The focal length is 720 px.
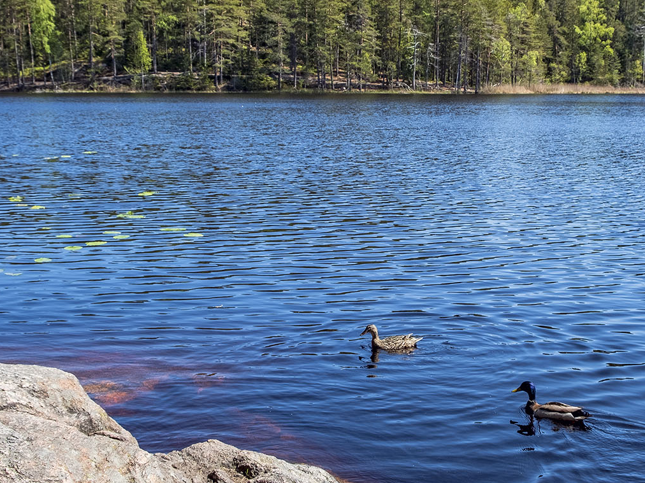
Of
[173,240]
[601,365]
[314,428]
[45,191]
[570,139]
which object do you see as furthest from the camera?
[570,139]

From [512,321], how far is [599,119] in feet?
228

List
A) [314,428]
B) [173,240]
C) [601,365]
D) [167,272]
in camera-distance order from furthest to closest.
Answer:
1. [173,240]
2. [167,272]
3. [601,365]
4. [314,428]

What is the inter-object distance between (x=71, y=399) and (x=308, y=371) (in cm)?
533

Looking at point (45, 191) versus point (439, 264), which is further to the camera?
point (45, 191)

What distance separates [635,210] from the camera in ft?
90.8

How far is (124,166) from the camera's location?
1519 inches

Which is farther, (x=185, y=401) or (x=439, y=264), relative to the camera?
(x=439, y=264)

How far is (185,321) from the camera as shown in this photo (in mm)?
15408

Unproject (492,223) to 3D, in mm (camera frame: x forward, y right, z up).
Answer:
(25359, 6051, 662)

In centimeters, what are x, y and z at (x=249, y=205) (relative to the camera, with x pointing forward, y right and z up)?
(2814, -285, 141)

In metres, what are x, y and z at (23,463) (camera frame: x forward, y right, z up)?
(5.45, -2.20, -1.64)

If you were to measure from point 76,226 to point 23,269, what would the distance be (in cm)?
515

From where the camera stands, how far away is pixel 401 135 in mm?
58132

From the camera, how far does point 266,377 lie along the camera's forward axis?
12483 millimetres

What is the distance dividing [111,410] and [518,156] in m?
38.0

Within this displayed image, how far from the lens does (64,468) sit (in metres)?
5.52

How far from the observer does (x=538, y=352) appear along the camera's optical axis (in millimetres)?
13602

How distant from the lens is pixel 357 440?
10.3 meters

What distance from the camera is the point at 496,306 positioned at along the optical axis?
16.2 meters

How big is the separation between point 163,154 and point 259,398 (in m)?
34.3

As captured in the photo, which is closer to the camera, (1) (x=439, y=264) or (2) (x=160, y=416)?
(2) (x=160, y=416)

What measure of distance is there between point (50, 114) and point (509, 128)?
4650 cm
